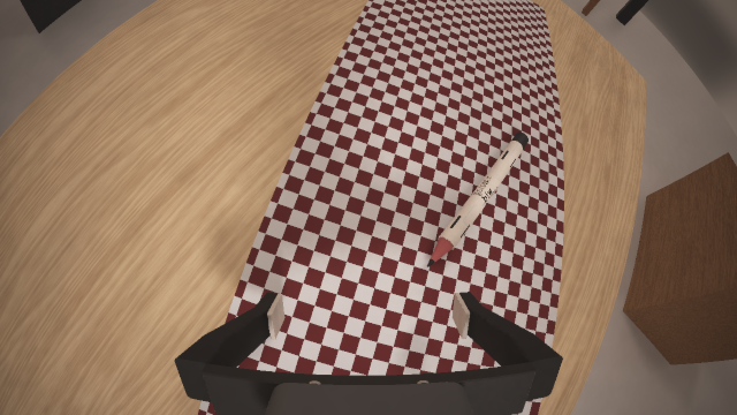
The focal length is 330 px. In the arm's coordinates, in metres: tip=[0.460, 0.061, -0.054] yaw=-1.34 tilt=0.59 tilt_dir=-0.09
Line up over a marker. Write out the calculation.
Marker: pixel (478, 198)
Spot straight below the gripper: (359, 309)
Error right in the picture ≈ 0.078 m
Error up in the picture ≈ 0.071 m
Picture right, in the arm's axes = (cos(yaw), sin(yaw)) = (cos(-1.34), sin(-1.34)) = (0.229, -0.973)
Picture up, in the arm's axes = (-sin(yaw), cos(yaw)) = (0.973, 0.229)
Move = error right × picture right + error up × picture up = 0.078 × (0.229, -0.973) + 0.071 × (0.973, 0.229) = (0.087, -0.060) m
New position = tip + move = (0.460, 0.061) + (0.087, -0.060) = (0.547, 0.001) m
Distance to move = √(0.087² + (-0.060)²) = 0.106 m
Already lined up (within 0.02 m)? 0.106 ≥ 0.02, so no
